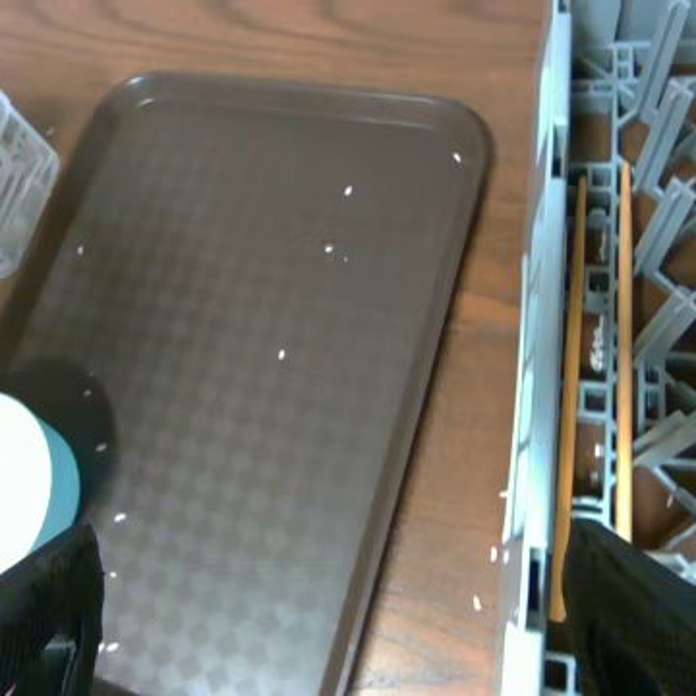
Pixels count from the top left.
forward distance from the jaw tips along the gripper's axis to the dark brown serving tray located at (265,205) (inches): 14.0
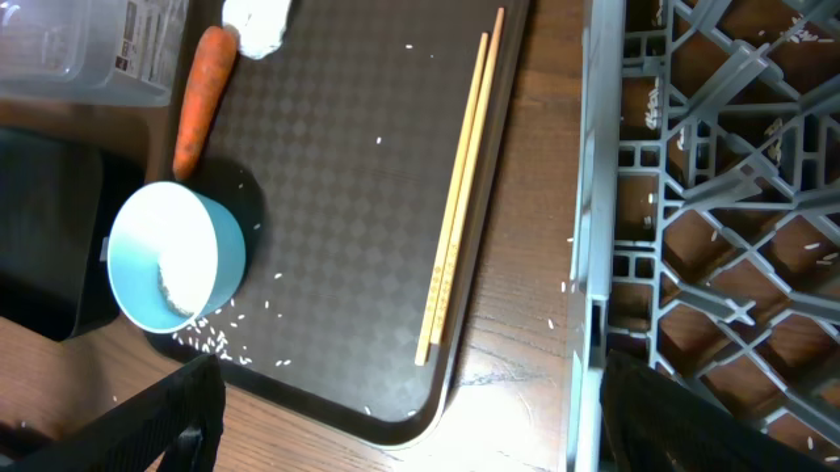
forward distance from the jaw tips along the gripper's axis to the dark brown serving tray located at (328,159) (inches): 10.3
